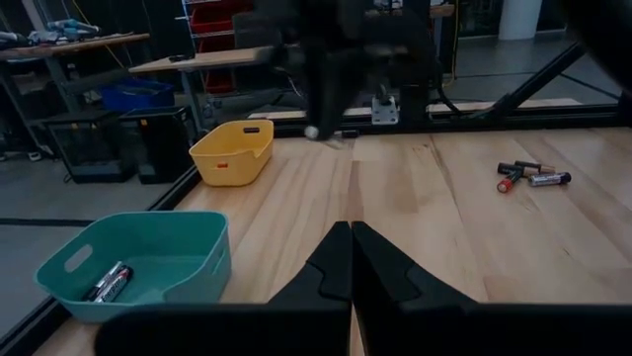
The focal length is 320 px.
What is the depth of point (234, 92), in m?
3.461
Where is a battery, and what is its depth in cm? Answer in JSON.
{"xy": [556, 178], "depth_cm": 41.3}
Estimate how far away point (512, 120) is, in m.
0.584
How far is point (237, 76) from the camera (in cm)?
336.6
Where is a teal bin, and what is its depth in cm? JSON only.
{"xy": [170, 243], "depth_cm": 34.9}
